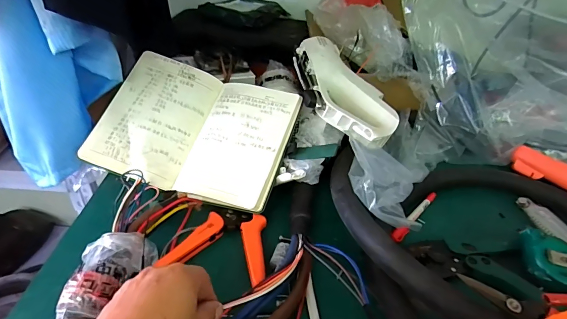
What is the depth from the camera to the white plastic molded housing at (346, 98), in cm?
57.1
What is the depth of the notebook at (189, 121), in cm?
53.5
